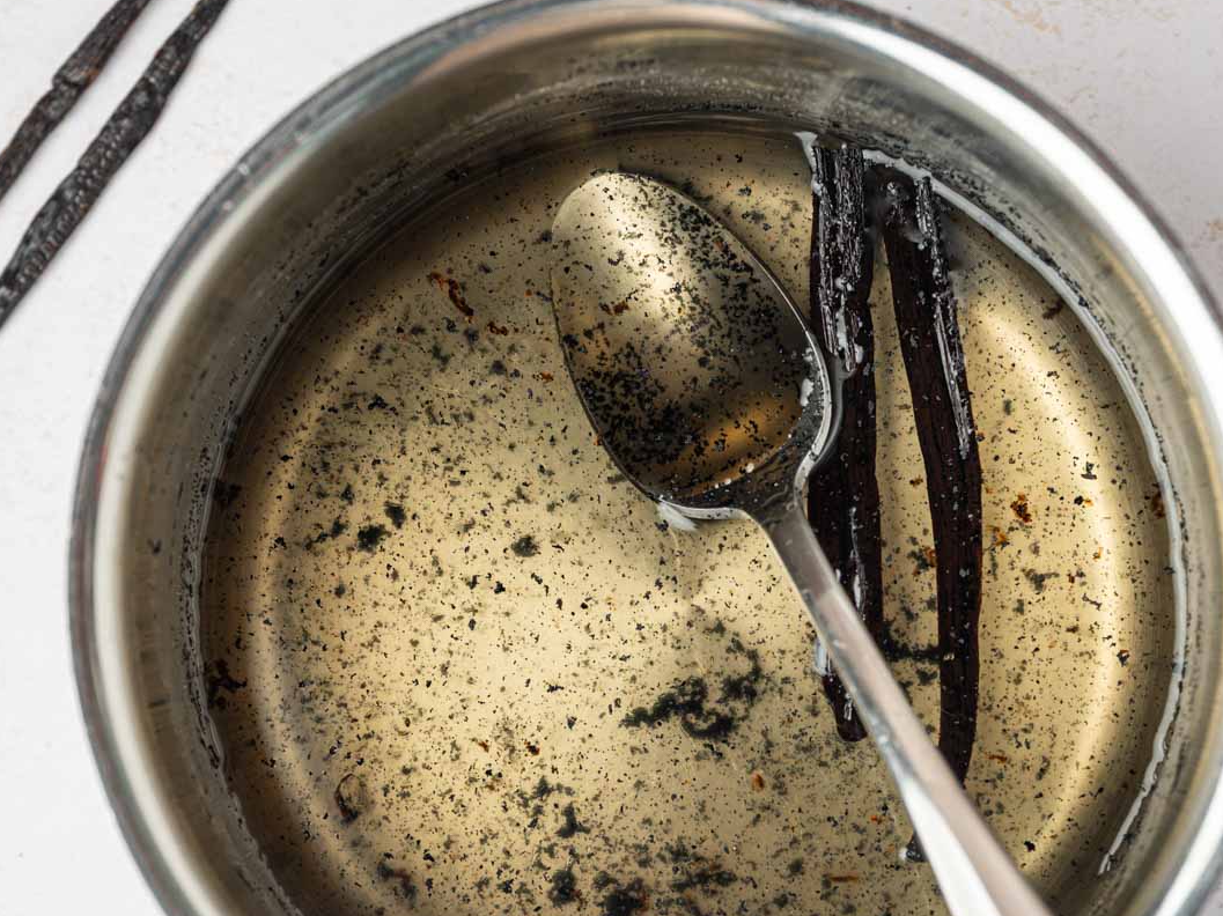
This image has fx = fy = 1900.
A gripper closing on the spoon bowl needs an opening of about 38 mm.
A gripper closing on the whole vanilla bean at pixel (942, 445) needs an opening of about 9 mm.
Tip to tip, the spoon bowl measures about 60 mm.
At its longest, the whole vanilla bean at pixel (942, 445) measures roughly 100 mm.
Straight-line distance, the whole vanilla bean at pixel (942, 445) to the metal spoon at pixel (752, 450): 32 mm.
